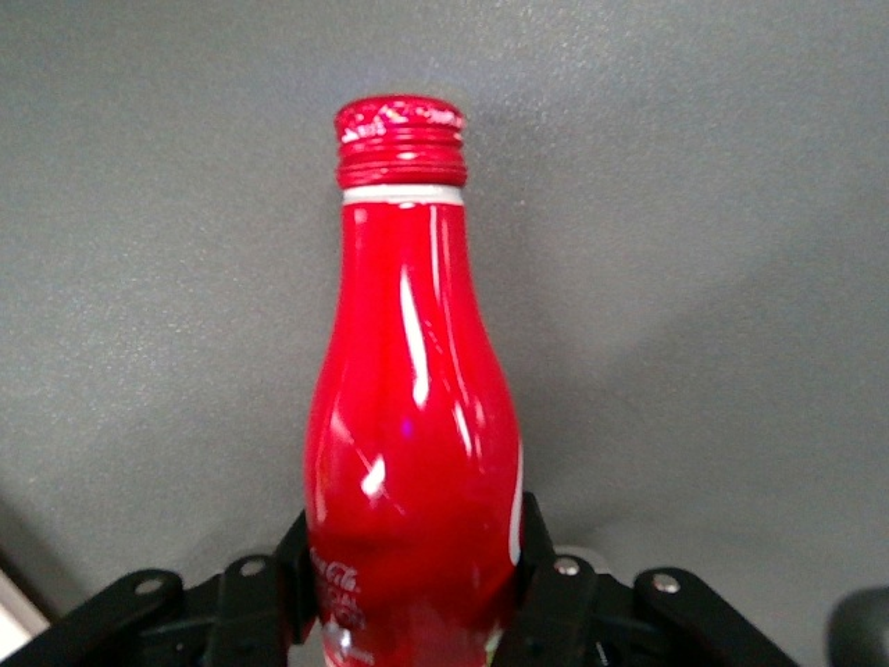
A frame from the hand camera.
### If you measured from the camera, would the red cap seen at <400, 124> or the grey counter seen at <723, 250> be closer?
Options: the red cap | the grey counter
the red cap

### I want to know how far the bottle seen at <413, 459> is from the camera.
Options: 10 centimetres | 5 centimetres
10 centimetres

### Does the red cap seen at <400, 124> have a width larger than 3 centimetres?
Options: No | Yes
No

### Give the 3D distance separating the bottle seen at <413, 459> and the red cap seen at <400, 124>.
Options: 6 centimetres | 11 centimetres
6 centimetres

